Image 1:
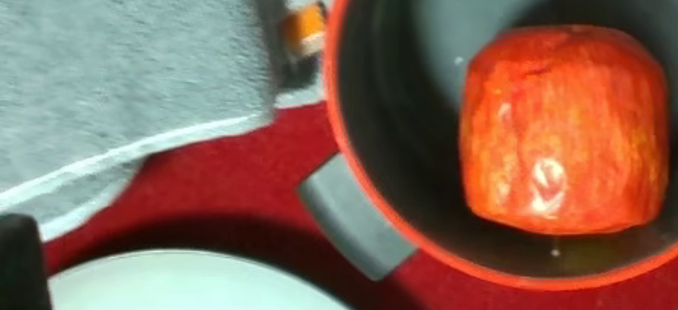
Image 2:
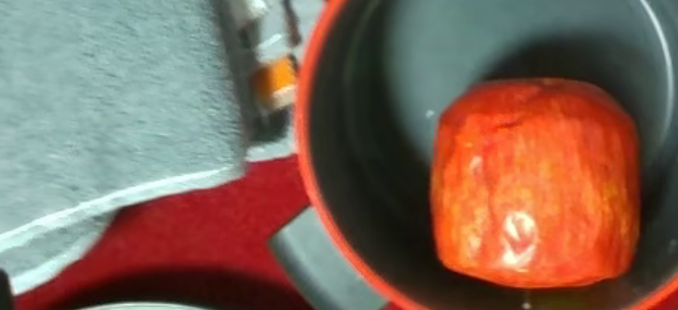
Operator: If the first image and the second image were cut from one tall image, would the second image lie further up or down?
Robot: up
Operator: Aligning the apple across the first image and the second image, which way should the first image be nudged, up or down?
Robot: down
